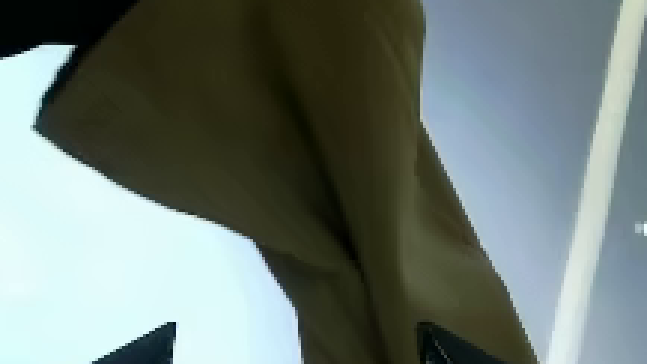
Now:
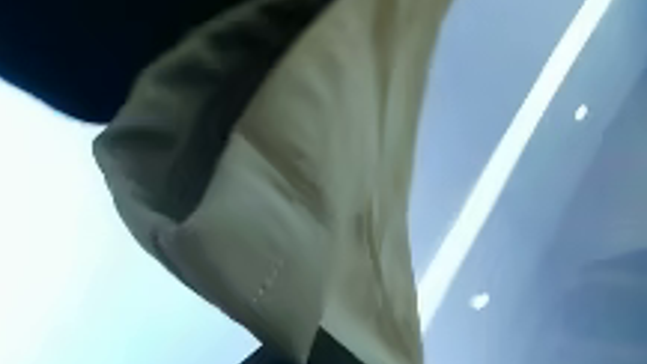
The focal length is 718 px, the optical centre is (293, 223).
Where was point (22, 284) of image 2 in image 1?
[30, 226]
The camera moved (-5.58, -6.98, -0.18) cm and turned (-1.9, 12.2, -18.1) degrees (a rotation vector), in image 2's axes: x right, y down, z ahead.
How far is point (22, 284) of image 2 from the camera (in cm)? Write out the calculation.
Same point in image 1: (30, 226)
Lens distortion: small
With the camera's turn undone = (30, 226) rotated by (1.9, -12.2, 18.1) degrees = (-141, 85)
Shift in y = 85 - 284 = -199 px
Pixels from centre = 85 - 223 = -138 px
Depth = (focal length * move down - pixels from centre * move ahead) / shift = (718 * (-6.98) - (-138) * (-0.18)) / (-199) = (-5011.64 - 24.84) / (-199) = -5036.48 / (-199) = 25.3 cm
